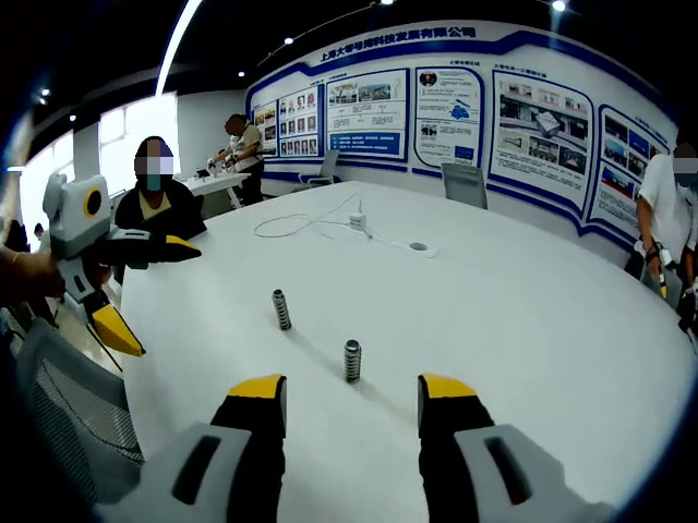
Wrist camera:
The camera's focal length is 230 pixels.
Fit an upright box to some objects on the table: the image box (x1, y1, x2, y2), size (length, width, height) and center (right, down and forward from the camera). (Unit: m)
1. metal spring: [345, 340, 361, 384], [0.014, 0.009, 0.057], [0.003, 0.100, 0.205] m

